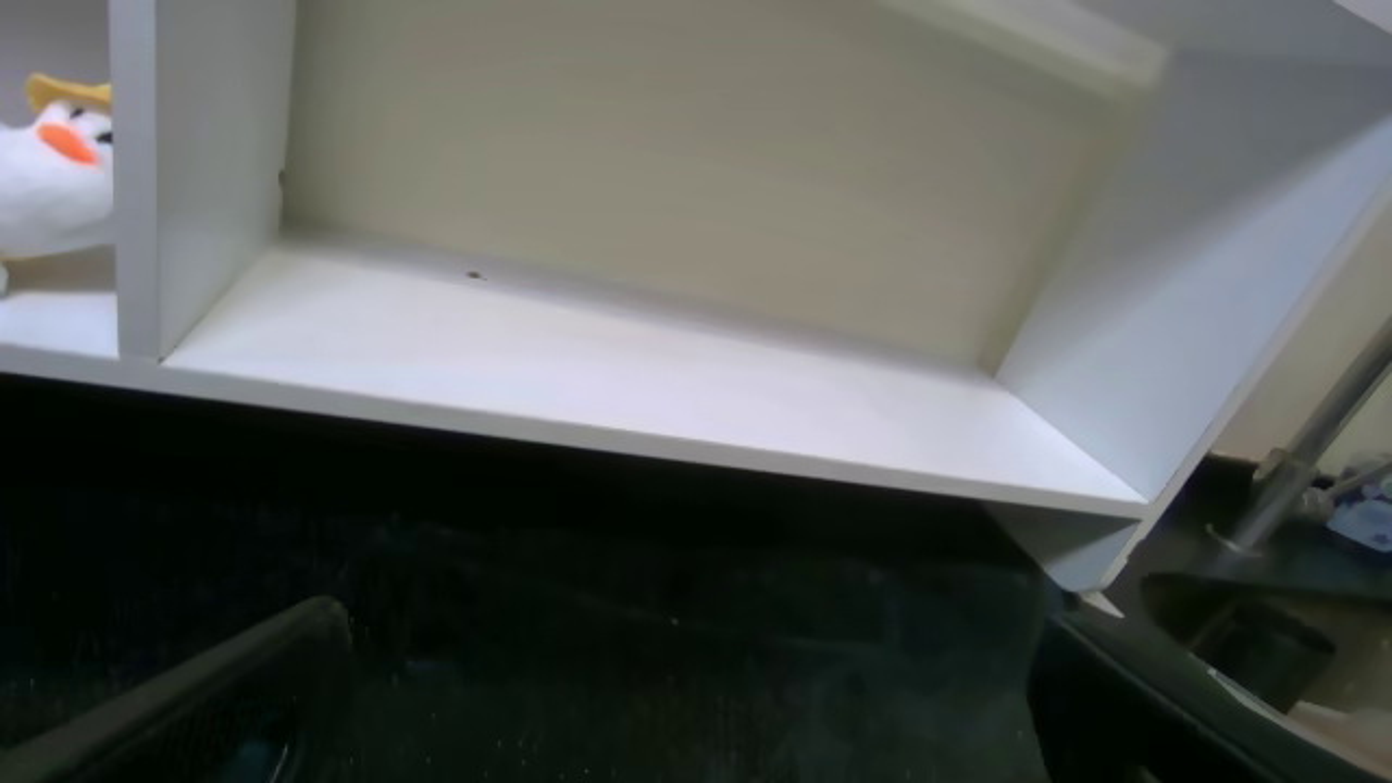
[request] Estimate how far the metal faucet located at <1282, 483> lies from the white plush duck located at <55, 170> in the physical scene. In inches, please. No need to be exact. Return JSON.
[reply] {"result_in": 33}
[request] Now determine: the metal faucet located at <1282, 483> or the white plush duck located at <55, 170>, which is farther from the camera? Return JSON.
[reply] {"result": "metal faucet"}
